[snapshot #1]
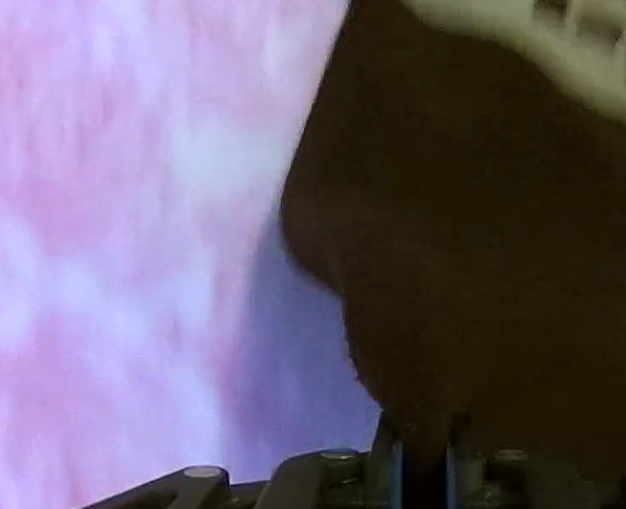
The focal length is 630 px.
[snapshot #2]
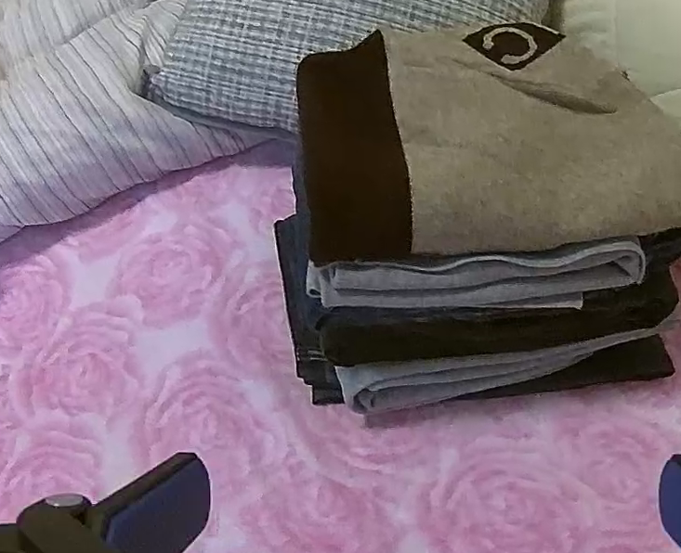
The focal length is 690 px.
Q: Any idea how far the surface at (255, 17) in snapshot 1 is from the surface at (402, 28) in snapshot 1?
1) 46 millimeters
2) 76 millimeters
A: 2
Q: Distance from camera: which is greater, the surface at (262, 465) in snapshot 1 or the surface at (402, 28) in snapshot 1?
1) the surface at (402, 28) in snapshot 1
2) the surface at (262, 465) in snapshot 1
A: 1
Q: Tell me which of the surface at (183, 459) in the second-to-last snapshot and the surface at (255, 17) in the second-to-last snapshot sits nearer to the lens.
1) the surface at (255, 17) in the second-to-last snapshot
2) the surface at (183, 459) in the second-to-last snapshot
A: 2
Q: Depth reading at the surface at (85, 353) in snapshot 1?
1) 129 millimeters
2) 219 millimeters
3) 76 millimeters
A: 2
